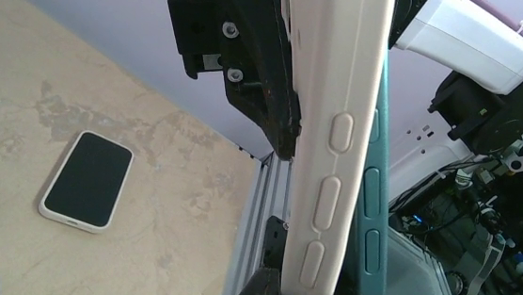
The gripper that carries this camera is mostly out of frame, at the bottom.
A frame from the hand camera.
The glossy dark phone located at column 83, row 194, left or right of the fingertips, and how much? Use a full sentence.
The off-center distance of the glossy dark phone located at column 83, row 194 from the gripper centerline is 256 mm left.

remaining TCP advance to the glossy dark phone located at column 83, row 194? Use a full sentence.
Depth-wise, along the approach, the glossy dark phone located at column 83, row 194 lies in front of the fingers by 300 mm.

How much more forward travel do the fingers need to be level with the smooth white phone case located at column 52, row 215? Use a full sentence.
Along the gripper's pointing direction, the smooth white phone case located at column 52, row 215 lies ahead of the fingertips by 258 mm.

is the smooth white phone case located at column 52, row 215 left of the jaws
Reply YES or NO.
YES.

